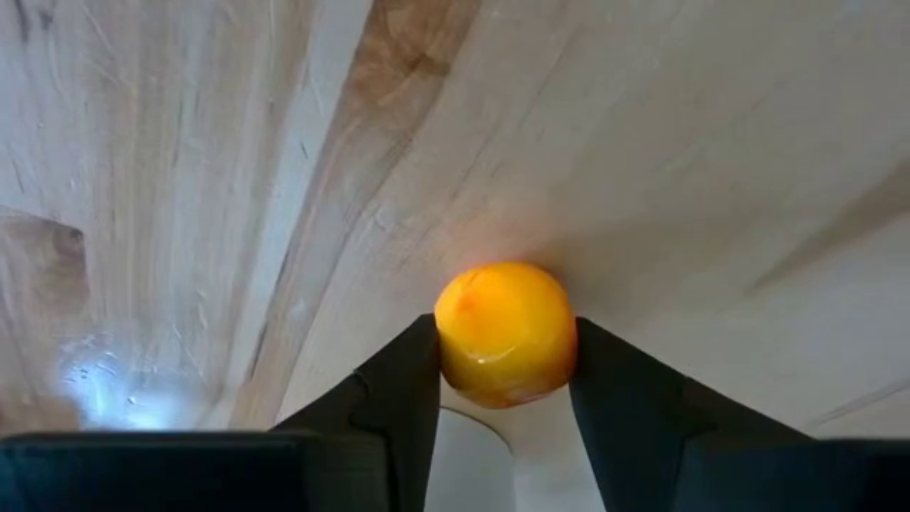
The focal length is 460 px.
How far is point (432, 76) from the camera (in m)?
0.078
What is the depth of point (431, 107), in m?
0.082
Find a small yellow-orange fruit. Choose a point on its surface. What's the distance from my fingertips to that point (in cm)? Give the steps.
Where the fingertips would meet: pixel (500, 340), depth ≈ 11.0 cm
Small yellow-orange fruit: pixel (506, 330), depth ≈ 9.0 cm
Ahead = object depth - fingertip depth = 9.0 - 11.0 = -2.0 cm
Right of the fingertips ≈ -0.1 cm
Down from the fingertips ≈ -0.5 cm
Distance = sqrt(ahead^2 + right^2 + down^2) = sqrt((-2.0)^2 + (-0.1)^2 + (-0.5)^2) = 2.1 cm
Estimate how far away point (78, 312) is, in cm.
12.5
